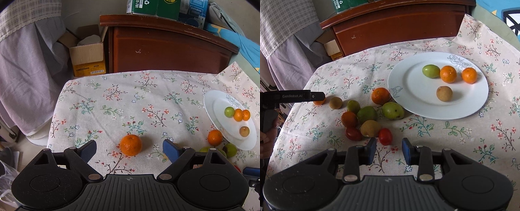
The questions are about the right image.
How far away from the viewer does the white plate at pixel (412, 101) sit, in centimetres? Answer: Roughly 21.2 centimetres from the viewpoint.
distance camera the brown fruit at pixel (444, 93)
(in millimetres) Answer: It's about 189 millimetres away.
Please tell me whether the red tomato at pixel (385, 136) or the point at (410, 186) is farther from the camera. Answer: The red tomato at pixel (385, 136) is further.
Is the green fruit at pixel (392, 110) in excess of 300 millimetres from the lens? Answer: Nope
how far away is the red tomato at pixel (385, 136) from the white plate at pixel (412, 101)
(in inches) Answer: Approximately 3.0 inches.
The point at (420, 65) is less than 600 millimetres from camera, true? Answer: Yep
